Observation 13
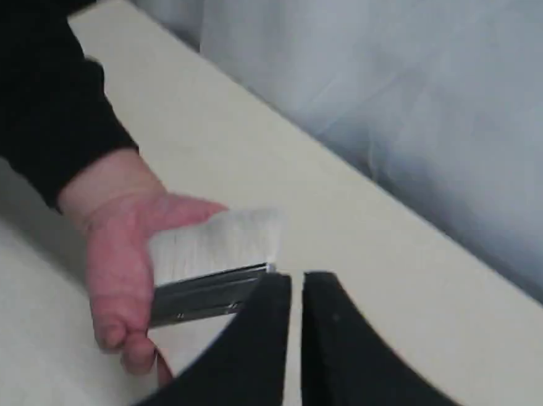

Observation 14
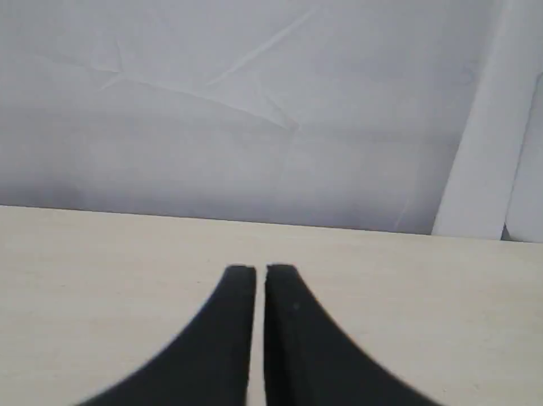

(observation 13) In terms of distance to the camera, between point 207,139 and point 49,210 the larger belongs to point 207,139.
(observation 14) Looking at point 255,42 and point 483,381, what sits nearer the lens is point 483,381.
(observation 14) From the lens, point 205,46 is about 66.5 centimeters away.
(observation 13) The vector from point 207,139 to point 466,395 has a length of 38.8 centimeters.
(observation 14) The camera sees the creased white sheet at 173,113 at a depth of 70.0 centimeters.
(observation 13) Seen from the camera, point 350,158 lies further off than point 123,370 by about 21.7 centimeters.
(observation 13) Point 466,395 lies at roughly 51.2 centimeters from the camera.
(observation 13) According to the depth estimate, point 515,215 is 58.6 centimeters from the camera.
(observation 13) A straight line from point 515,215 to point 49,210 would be 48.4 centimeters long.
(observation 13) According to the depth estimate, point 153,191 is 35.6 centimeters from the camera.
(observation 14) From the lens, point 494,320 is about 54.9 centimeters away.
